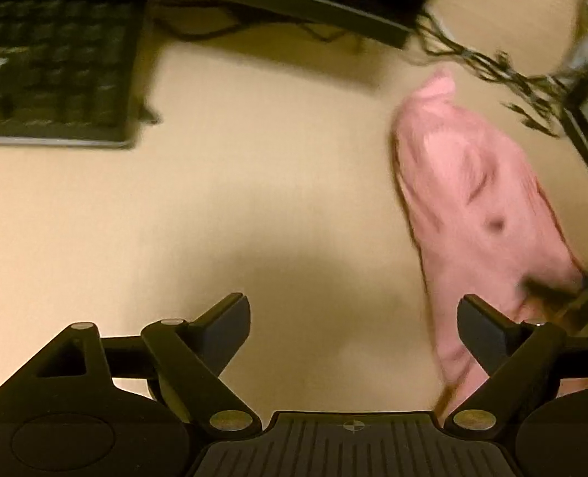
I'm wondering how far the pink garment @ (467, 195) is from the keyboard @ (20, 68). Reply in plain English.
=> The keyboard @ (20, 68) and the pink garment @ (467, 195) sit about 34.6 cm from each other.
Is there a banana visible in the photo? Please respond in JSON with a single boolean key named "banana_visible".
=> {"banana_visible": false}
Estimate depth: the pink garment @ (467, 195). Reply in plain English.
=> In camera coordinates, the pink garment @ (467, 195) has a depth of 30.2 cm.
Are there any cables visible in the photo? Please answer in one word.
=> Yes
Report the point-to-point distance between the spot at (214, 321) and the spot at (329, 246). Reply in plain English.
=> The vector from the spot at (214, 321) to the spot at (329, 246) has a length of 17.1 cm.
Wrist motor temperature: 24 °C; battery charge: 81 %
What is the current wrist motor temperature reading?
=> 24 °C
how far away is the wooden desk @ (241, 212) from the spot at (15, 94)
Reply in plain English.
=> The Euclidean distance from the spot at (15, 94) to the wooden desk @ (241, 212) measures 17.8 cm.
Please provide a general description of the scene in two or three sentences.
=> The photo looks down on a light-coloured tabletop with a piece of pink fabric lying on the right side. Part of a black keyboard is visible in the upper left corner, and dark cables run along the top and upper right. The black fingers of a gripper extend into view from the bottom edge.
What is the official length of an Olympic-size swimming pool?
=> 50 metres
